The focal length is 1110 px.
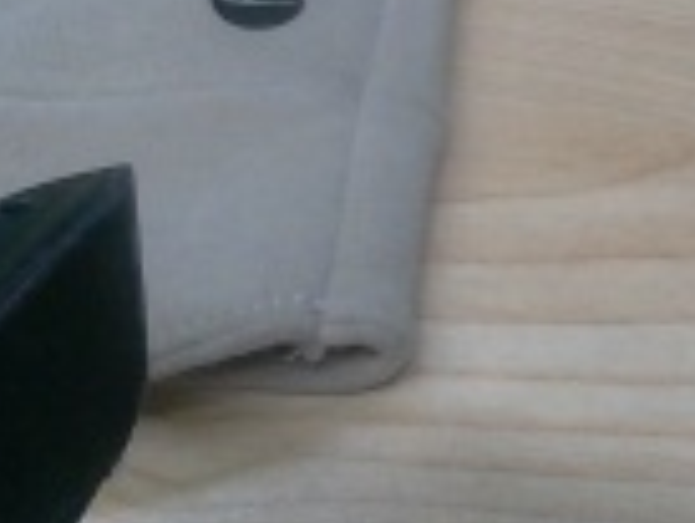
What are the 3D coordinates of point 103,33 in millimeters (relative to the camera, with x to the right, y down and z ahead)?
(-38, -36, 178)

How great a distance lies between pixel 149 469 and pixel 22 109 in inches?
2.40

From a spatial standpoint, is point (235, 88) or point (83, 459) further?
point (235, 88)

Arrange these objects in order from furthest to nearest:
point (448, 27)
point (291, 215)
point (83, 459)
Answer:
point (448, 27) → point (291, 215) → point (83, 459)

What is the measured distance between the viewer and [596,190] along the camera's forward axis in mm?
163

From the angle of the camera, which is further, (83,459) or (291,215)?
(291,215)

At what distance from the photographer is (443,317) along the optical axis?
15.1 centimetres

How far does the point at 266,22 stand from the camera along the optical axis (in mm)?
175

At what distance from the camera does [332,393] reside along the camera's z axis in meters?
0.146

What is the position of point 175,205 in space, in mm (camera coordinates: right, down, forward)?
(-23, -8, 154)

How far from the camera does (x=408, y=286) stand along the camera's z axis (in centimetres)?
14.9

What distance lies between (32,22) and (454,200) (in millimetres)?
75

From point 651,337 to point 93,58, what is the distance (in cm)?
9.4

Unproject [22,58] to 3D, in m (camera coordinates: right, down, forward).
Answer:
(-0.050, -0.032, 0.178)

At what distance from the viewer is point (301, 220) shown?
0.152m

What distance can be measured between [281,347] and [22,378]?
0.233 feet

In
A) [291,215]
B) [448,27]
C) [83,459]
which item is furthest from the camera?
[448,27]

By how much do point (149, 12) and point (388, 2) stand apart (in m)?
0.038

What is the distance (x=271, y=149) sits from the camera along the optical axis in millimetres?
158

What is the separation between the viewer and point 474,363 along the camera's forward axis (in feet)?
0.479

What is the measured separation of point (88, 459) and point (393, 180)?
0.079m

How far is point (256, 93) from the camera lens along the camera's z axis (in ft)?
0.540
